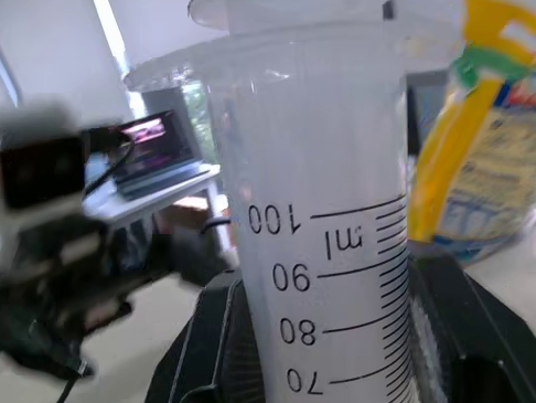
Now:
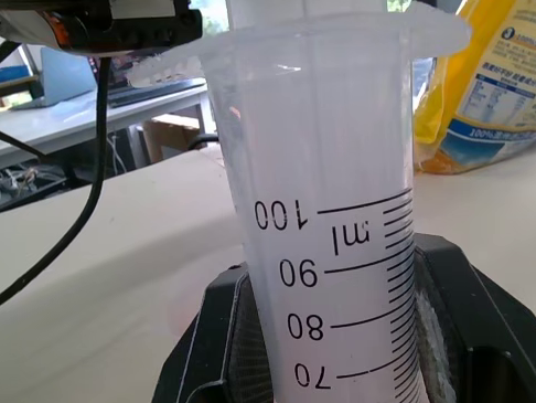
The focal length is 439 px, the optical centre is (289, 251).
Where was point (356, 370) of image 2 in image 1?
moved
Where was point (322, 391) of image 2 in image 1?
moved
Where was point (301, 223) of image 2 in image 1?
moved
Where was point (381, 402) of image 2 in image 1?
moved
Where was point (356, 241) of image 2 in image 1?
moved
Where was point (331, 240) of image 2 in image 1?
moved
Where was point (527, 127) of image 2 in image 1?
[497, 234]
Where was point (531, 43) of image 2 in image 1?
[488, 174]
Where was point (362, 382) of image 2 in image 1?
moved
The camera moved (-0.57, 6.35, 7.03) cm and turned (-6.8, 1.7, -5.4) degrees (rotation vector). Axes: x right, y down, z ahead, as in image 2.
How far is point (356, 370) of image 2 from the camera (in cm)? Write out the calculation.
Match in image 1: it moved, so can't triangulate
Depth by eye ≈ 8.0 cm
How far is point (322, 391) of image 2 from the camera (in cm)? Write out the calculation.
Match in image 1: it moved, so can't triangulate
Depth by eye ≈ 8.2 cm
